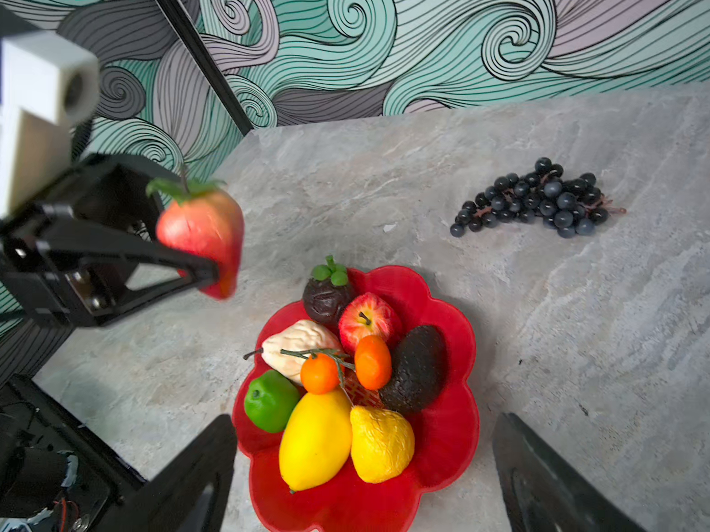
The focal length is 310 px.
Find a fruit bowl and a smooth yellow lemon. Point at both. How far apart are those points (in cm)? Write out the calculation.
Fruit bowl: at (349, 504), depth: about 25.7 cm
Smooth yellow lemon: at (316, 440), depth: about 26.8 cm
Offset in the image plane: about 5.3 cm
Depth offset = 26.8 - 25.7 = 1.1 cm
Distance = sqrt(offset in the image plane^2 + depth offset^2) = sqrt(5.3^2 + 1.1^2) = 5.4 cm
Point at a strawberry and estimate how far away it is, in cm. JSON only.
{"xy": [201, 224], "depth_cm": 18.1}
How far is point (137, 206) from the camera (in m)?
0.225
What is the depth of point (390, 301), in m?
0.372
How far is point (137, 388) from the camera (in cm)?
45.2
